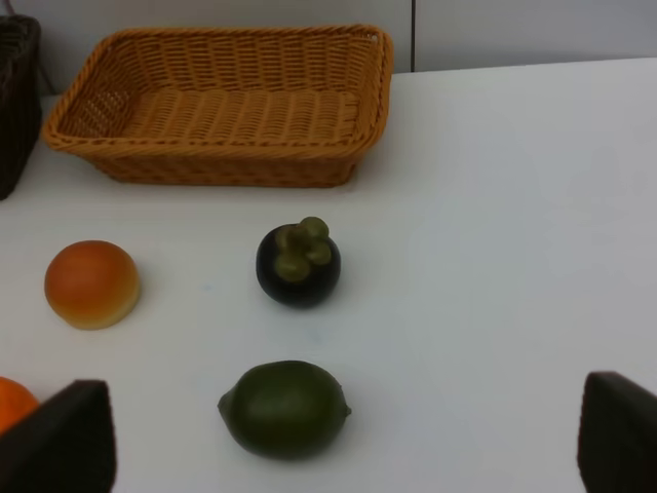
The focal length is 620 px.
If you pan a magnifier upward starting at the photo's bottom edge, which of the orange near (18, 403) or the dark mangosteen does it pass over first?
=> the orange
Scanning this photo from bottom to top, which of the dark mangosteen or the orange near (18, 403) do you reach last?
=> the dark mangosteen
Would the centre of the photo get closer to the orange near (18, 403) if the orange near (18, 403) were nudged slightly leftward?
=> no
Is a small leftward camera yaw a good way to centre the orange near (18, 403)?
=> yes
